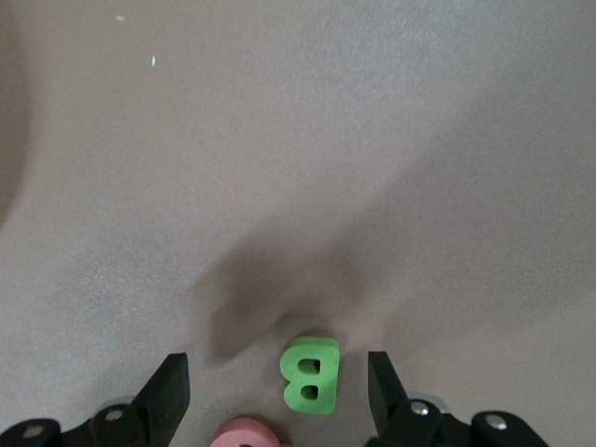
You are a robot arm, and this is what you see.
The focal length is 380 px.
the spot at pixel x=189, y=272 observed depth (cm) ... 16.3
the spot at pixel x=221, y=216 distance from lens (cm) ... 16.0
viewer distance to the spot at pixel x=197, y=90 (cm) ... 15.4
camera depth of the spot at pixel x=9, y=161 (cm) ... 15.8
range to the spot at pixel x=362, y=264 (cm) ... 16.2
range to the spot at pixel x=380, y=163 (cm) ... 15.7
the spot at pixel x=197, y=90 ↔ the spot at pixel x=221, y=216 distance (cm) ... 5.2
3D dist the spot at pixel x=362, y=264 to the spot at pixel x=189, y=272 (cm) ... 7.4
